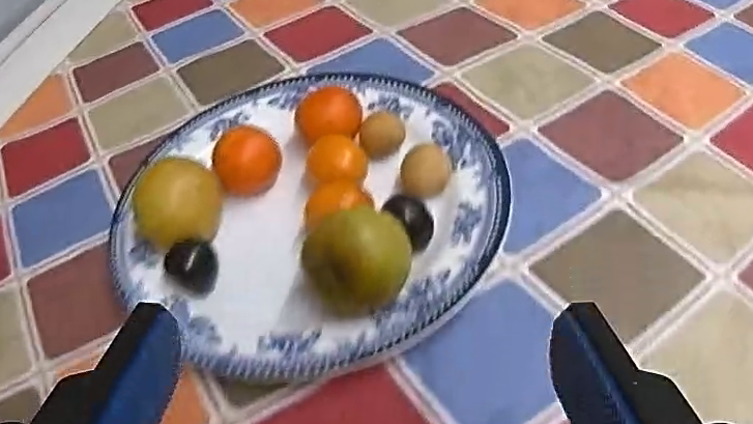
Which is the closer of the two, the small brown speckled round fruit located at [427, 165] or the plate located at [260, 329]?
plate

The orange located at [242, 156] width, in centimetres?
3.9

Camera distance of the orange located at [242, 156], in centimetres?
34.5

